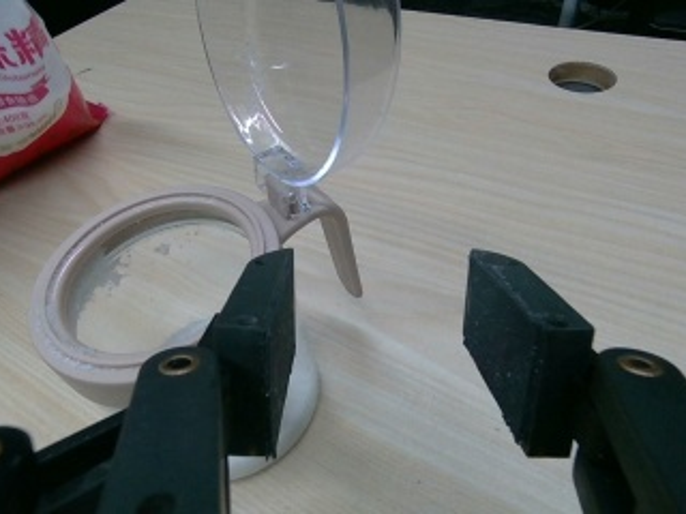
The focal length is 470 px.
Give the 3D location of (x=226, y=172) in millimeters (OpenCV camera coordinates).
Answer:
(-82, -60, 328)

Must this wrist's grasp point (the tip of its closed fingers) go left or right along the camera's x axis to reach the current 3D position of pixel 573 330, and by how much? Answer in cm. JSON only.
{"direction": "right", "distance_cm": 2.7}

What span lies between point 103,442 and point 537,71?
40.6cm

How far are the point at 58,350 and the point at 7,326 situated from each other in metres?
0.164

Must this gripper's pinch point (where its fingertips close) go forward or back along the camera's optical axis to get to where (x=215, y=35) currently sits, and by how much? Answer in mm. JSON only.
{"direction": "forward", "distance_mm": 36}

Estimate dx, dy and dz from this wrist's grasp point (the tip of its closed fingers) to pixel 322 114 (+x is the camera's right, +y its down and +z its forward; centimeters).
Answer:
(-1.5, -5.3, 3.3)

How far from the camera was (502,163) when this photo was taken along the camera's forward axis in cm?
30.5

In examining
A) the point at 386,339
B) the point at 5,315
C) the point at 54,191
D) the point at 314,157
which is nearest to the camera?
the point at 314,157

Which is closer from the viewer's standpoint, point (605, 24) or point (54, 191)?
point (54, 191)

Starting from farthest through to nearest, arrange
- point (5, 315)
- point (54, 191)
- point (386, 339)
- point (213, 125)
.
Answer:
point (213, 125)
point (54, 191)
point (5, 315)
point (386, 339)

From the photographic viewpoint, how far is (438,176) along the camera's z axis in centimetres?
30.3

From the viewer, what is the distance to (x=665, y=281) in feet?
0.768

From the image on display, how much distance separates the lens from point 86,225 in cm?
16.1

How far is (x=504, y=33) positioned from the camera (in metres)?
0.428

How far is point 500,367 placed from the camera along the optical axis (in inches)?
3.41

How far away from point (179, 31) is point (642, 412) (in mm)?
561

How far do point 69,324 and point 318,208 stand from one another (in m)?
0.086

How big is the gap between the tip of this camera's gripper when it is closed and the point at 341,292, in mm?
138

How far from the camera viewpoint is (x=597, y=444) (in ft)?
0.226

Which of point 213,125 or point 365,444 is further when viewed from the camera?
point 213,125

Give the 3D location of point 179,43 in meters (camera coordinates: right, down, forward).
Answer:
(-0.170, -0.222, 0.481)

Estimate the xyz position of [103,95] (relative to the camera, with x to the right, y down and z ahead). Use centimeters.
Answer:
(-21.9, -14.8, 42.3)

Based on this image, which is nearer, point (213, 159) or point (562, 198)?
point (562, 198)

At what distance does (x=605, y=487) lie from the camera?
6.7 centimetres

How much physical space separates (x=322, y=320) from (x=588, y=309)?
0.431ft

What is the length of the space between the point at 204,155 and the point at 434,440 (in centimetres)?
25.7

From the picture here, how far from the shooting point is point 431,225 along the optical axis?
0.274m
